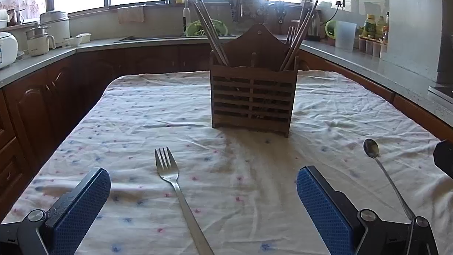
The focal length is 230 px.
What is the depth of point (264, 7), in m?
1.664
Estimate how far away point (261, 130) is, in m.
0.402
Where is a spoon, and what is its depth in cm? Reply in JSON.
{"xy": [370, 147], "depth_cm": 30.3}
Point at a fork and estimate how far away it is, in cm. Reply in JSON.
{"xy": [166, 165], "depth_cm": 31.1}
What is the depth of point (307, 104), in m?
0.509
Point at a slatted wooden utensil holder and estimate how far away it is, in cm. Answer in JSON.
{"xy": [254, 97], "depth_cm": 38.2}
